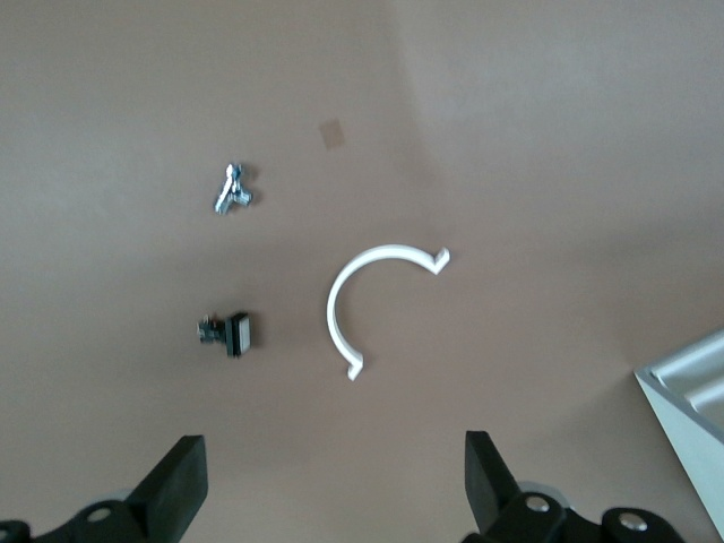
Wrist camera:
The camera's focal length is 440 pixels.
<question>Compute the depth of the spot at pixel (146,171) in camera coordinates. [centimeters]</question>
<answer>I'd estimate 51.7 cm.</answer>
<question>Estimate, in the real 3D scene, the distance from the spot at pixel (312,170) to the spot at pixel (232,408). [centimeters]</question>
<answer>Best guess: 33.5 cm.</answer>
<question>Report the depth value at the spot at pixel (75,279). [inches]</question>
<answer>Looks like 21.7 in.</answer>
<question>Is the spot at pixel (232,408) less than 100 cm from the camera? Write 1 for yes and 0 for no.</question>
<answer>1</answer>
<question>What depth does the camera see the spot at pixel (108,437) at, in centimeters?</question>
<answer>60.5 cm from the camera.</answer>
